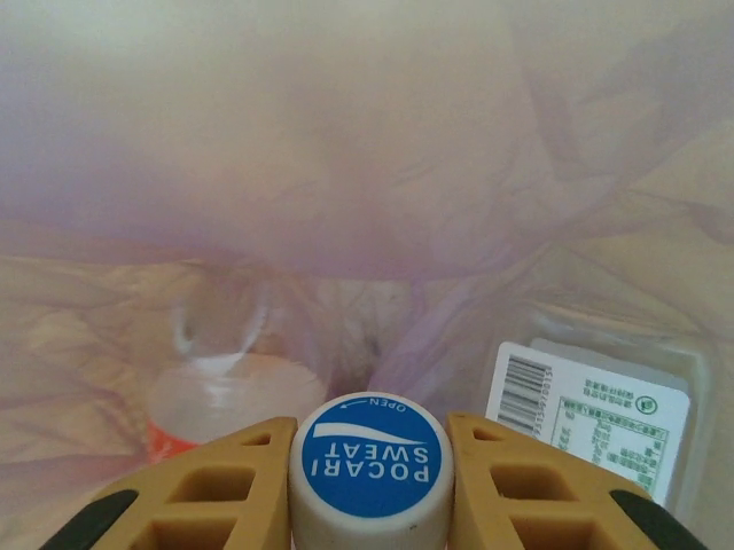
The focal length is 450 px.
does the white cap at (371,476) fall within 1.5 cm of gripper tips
No

